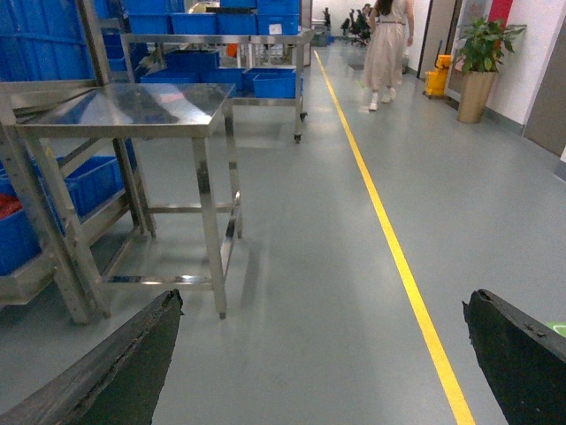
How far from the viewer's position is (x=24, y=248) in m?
1.16

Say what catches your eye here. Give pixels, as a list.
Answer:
- light dress (387, 44)

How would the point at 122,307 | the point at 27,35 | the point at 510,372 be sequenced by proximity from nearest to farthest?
1. the point at 510,372
2. the point at 27,35
3. the point at 122,307

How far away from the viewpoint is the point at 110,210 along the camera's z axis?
165.9 centimetres

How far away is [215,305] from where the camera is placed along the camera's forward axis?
147.1cm

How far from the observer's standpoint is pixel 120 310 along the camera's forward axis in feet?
4.73

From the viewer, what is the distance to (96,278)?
4.307 ft

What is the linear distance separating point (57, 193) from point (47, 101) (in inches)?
12.09

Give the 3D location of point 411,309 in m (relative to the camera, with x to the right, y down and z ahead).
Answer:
(0.503, 0.364, 1.455)

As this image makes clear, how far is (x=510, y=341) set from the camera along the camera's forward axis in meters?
0.08

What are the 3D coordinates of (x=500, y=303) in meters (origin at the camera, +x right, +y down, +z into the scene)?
(0.055, 0.022, 0.092)

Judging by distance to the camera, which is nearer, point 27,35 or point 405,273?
point 27,35

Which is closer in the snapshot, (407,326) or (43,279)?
(43,279)

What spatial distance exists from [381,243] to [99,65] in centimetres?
153.1

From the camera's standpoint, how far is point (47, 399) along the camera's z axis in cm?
6.3

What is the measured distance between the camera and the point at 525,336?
0.08 meters

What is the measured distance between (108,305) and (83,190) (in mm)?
507

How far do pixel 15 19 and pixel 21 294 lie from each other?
34.59 inches
